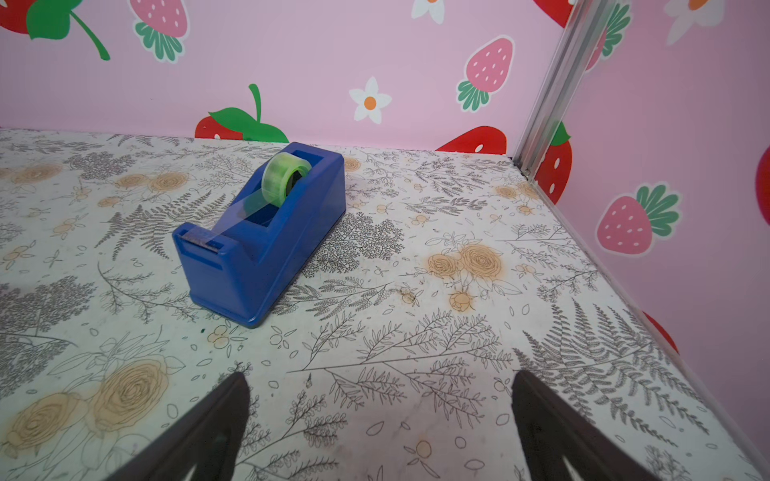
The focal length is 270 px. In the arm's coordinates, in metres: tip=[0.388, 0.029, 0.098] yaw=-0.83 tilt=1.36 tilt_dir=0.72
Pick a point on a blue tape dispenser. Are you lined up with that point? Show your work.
Blue tape dispenser: pixel (244, 259)
Going straight down, the gripper lands at: (365, 462)
Gap right in the image ≈ -0.083 m
Gap up in the image ≈ 0.085 m
Image right, in the arm's axes = (cos(yaw), sin(yaw)) = (cos(-0.83), sin(-0.83)) = (0.675, -0.738)
Image up, in the arm's axes = (-sin(yaw), cos(yaw)) = (0.738, 0.675)
Move = gap right × image right + gap up × image up = -0.083 × (0.675, -0.738) + 0.085 × (0.738, 0.675) = (0.007, 0.119) m
Target = tip + move = (0.388, 0.029) + (0.007, 0.119) = (0.395, 0.148) m
Distance to move = √(0.007² + 0.119²) = 0.119 m
Lined up (within 0.02 m)? 0.119 ≥ 0.02, so no
